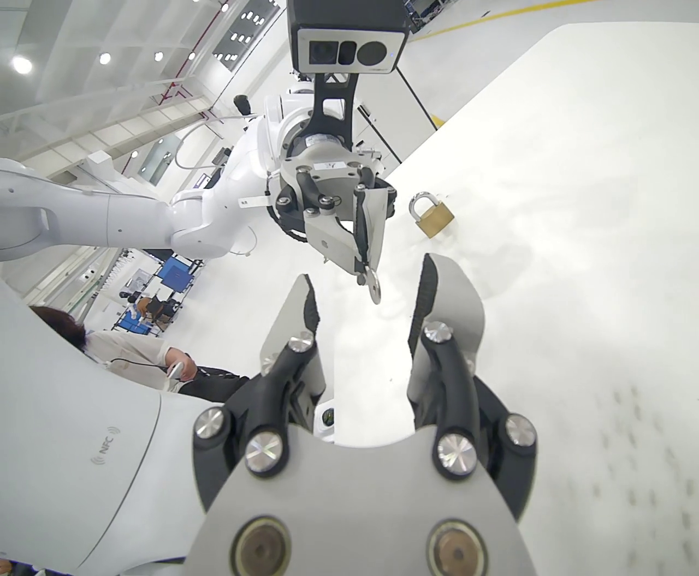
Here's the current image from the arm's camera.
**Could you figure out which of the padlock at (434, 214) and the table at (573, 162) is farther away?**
the padlock

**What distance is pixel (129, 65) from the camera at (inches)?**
around 157.8 in

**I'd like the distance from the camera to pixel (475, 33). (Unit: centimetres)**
around 297.9 cm

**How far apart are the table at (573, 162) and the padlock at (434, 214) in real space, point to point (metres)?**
around 0.154 m

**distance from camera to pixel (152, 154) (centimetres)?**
around 508.3 cm

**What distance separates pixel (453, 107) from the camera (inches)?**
around 88.7 in

